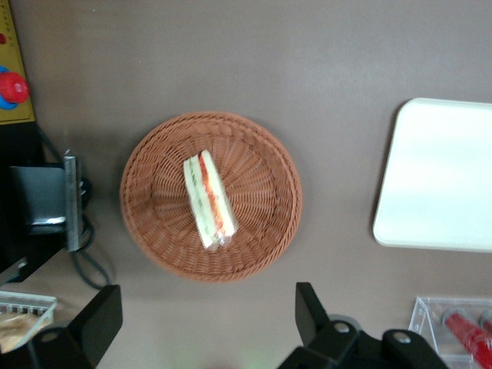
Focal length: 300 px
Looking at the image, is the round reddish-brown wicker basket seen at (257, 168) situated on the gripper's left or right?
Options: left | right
right

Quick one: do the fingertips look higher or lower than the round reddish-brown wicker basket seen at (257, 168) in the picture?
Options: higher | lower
lower

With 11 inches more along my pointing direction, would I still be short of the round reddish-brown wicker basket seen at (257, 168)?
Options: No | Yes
Yes

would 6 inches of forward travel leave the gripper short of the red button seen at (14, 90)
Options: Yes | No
Yes

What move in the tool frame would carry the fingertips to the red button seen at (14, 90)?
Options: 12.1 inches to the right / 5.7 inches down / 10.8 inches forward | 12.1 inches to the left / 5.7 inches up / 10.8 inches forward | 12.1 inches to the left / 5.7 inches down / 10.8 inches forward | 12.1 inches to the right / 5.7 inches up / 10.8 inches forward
12.1 inches to the left / 5.7 inches up / 10.8 inches forward

